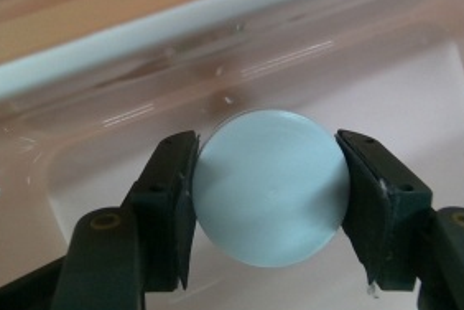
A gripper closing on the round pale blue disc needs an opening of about 3.7 centimetres.
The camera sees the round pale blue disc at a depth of 8.3 centimetres.
